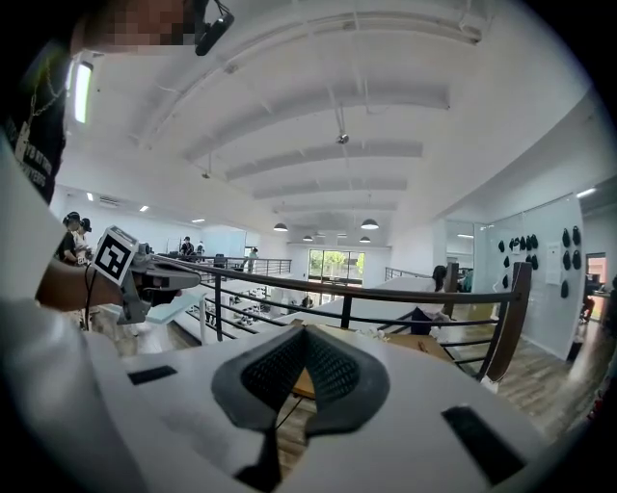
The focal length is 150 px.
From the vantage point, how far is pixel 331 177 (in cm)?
420.6

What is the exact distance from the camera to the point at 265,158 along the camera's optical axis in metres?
3.414

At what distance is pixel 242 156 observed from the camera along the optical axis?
3267mm

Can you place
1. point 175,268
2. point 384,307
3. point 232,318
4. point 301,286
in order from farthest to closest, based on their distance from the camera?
point 232,318, point 384,307, point 301,286, point 175,268

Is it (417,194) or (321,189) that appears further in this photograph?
(321,189)

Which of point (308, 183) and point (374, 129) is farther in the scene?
point (308, 183)

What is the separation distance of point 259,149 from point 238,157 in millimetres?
720

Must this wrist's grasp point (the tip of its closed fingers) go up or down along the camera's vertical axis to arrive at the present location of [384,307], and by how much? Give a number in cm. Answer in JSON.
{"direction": "down", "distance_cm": 85.9}

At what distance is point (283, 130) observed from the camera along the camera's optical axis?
8.033 feet

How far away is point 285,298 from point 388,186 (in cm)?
797.3

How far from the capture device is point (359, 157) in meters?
2.966

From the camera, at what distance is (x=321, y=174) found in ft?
13.421

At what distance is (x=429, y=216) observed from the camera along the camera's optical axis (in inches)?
100.10

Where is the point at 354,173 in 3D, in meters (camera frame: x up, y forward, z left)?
(2.263, 3.835, -1.320)

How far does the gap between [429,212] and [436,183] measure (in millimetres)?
633

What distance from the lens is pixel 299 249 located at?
686.4 cm

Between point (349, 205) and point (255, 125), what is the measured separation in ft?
14.437

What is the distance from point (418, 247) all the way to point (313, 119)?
13.139 ft

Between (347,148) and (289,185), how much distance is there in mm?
2473

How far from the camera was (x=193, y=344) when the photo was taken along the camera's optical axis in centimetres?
137.6

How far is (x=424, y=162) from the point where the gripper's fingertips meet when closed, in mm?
4044

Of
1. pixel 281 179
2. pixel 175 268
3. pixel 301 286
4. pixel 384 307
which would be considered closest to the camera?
pixel 175 268

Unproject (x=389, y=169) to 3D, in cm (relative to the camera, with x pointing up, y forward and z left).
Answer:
(223.4, 337.4, -221.3)

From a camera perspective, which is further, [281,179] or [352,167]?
[281,179]

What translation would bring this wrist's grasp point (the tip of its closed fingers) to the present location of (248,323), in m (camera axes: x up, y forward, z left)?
(-2.943, 5.414, 2.527)

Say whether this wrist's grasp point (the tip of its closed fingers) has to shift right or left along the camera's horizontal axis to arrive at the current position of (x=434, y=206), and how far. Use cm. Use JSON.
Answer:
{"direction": "right", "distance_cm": 250.0}

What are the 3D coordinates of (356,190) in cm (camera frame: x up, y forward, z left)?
(200.4, 441.1, -154.3)
